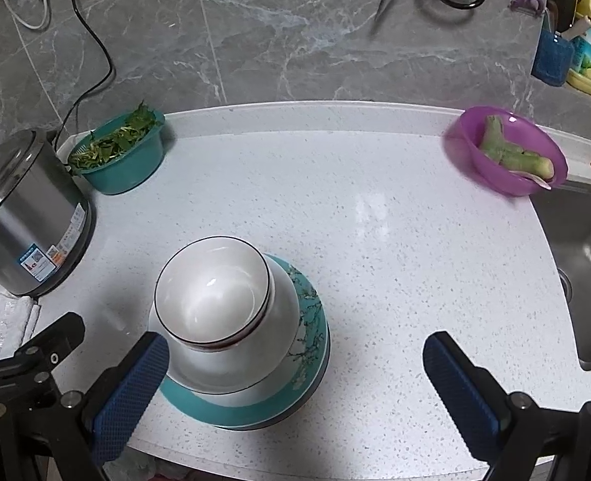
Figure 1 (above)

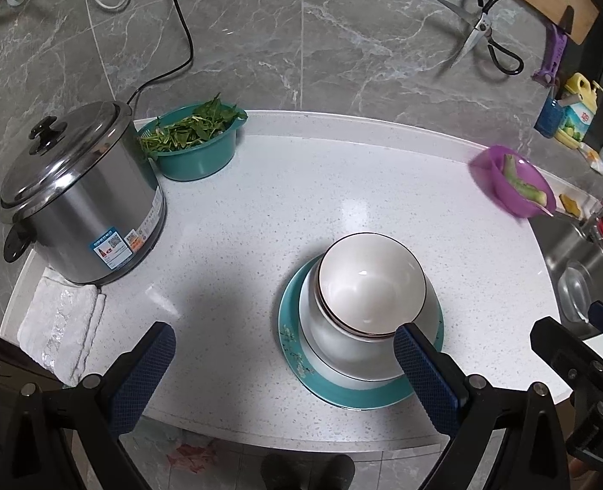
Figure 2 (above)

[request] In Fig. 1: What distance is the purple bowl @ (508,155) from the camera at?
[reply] 16.9 inches.
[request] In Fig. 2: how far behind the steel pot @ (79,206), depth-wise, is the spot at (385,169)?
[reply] Looks like 11.2 inches.
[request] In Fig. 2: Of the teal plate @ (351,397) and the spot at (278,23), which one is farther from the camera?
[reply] The farther one is the spot at (278,23).
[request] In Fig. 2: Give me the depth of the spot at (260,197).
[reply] I'd say 17.5 inches.
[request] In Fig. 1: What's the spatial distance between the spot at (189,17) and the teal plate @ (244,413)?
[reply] Estimated: 22.8 inches.
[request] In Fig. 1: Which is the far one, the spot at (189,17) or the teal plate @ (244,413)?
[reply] The spot at (189,17) lies farther out.
